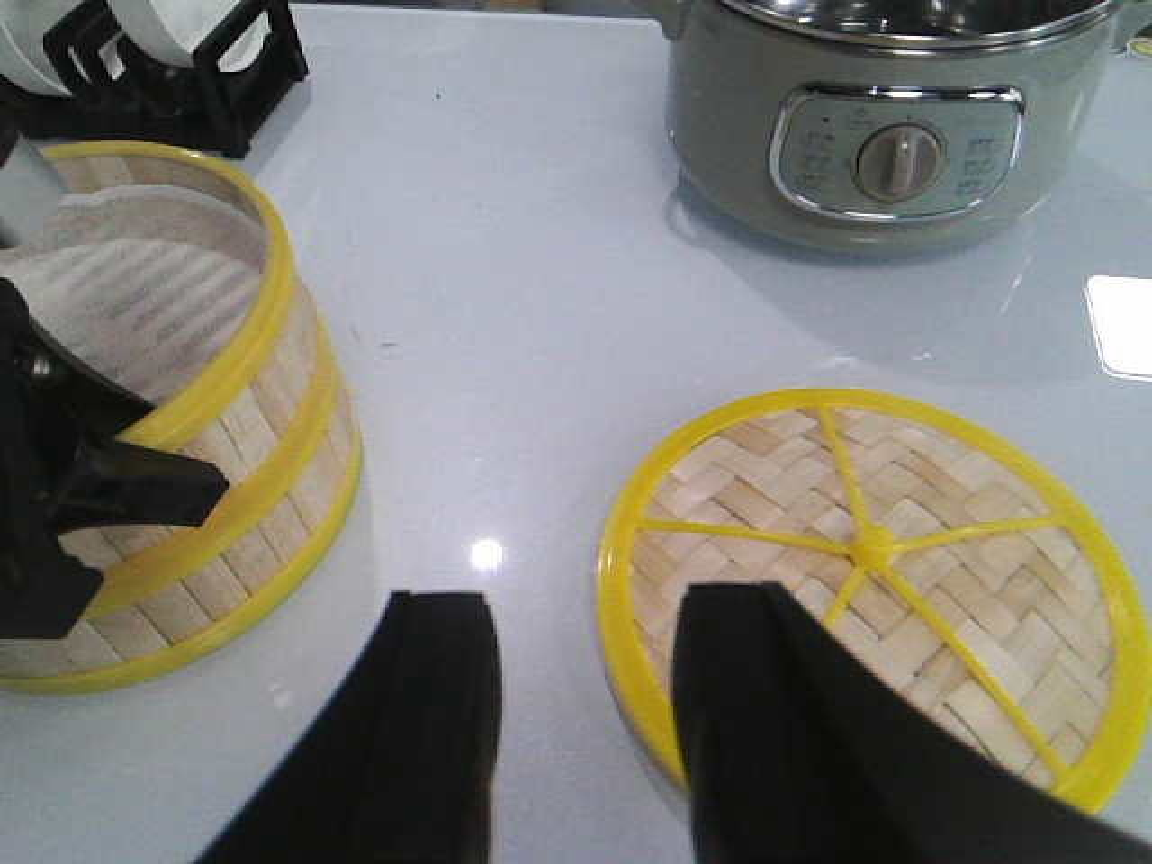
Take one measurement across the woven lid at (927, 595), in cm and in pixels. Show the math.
Real span: about 21.5 cm
Opposite edges: (602, 572), (1139, 611)
Apparent span = sqrt((1139 - 602)^2 + (611 - 572)^2) = 538 px
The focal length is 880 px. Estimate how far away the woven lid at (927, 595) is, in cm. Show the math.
Depth = focal length * real span / apparent span = 880 * 21.5 / 538 = 35.2 cm
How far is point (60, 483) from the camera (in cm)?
24.8
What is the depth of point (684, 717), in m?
0.099
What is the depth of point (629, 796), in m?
0.338
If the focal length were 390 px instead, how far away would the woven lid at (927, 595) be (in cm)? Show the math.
Depth = focal length * real span / apparent span = 390 * 21.5 / 538 = 15.6 cm
